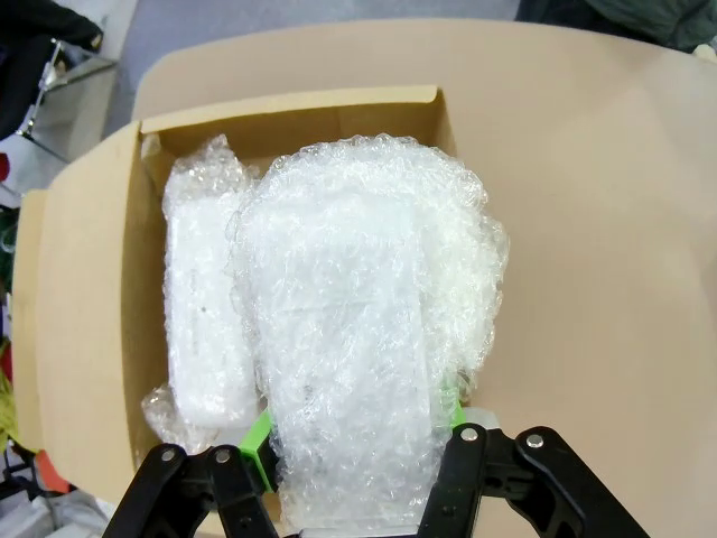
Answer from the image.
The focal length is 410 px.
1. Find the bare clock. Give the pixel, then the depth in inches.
I don't see any bare clock in this image.
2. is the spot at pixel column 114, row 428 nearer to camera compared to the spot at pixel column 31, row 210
Yes
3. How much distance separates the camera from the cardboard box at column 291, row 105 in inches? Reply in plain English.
The depth of the cardboard box at column 291, row 105 is 8.1 in.
